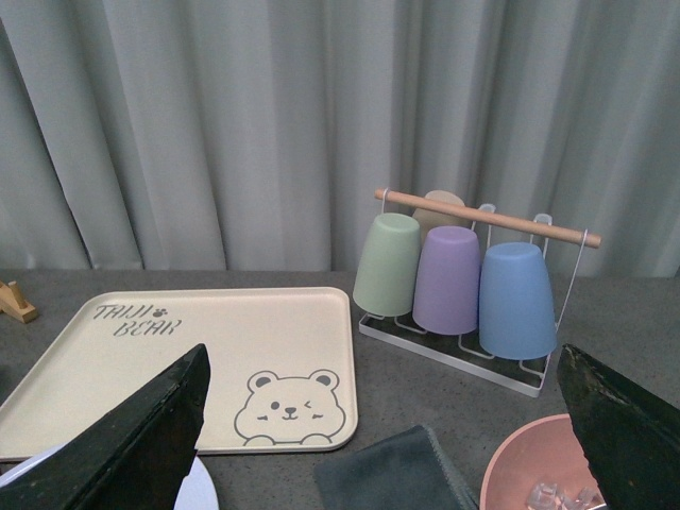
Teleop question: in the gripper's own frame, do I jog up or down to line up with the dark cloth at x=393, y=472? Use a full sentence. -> For pointing at the dark cloth at x=393, y=472, the required vertical shift in the tool frame is down.
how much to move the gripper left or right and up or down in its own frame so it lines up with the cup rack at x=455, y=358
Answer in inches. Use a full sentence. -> To line the gripper up with the cup rack at x=455, y=358 in its own frame, it should move 5.0 inches to the right and 11.2 inches down.
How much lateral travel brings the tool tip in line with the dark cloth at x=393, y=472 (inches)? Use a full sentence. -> The left/right displacement of the dark cloth at x=393, y=472 relative to the tool tip is 1.5 inches to the right.
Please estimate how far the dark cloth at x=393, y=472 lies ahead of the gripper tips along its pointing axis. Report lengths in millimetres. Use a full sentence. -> The axial distance from the jaws to the dark cloth at x=393, y=472 is 154 millimetres.
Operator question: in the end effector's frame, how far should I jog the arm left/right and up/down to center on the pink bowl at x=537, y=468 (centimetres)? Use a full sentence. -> To center the pink bowl at x=537, y=468 on the tool axis, the gripper moves 14.5 centimetres to the right and 23.5 centimetres down.
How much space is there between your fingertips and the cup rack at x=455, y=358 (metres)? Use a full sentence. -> Measured from the fingertips, the cup rack at x=455, y=358 is 0.432 metres away.
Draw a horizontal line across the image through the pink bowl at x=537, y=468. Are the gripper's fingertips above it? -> Yes.
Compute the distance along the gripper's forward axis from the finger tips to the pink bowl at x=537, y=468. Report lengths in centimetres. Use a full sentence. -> Only counting the approach direction, the pink bowl at x=537, y=468 is forward of the fingertip plane by 12.7 centimetres.
